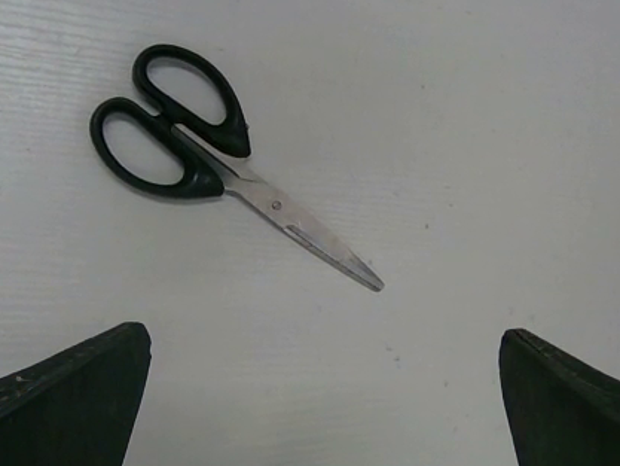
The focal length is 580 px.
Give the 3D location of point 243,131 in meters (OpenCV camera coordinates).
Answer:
(-0.030, -0.046, 0.270)

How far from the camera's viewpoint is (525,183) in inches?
13.38

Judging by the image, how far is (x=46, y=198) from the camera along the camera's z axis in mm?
245

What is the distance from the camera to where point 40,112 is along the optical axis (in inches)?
9.65

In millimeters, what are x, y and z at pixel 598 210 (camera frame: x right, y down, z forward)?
(184, -14, 362)

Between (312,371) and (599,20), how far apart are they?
0.285m

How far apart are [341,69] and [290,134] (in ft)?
0.145

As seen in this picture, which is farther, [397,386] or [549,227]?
[549,227]

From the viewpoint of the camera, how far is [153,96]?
255 mm

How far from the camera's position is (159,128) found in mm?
255

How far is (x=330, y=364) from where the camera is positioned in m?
0.290

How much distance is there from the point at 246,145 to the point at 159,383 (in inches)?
4.49

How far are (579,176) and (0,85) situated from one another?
0.314 meters

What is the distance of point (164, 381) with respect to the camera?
25.9 cm

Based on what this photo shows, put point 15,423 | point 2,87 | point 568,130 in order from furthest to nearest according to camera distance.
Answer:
point 568,130 → point 2,87 → point 15,423

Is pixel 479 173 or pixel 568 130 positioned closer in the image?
pixel 479 173

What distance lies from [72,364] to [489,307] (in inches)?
10.32

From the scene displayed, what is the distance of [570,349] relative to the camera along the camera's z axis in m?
0.351

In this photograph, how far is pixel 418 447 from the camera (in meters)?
0.308

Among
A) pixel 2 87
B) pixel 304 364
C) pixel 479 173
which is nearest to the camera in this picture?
pixel 2 87

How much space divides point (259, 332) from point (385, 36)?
165 millimetres

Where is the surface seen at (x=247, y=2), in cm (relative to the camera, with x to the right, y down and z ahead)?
(-2.9, -10.7, 28.0)

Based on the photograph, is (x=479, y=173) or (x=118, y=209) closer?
(x=118, y=209)
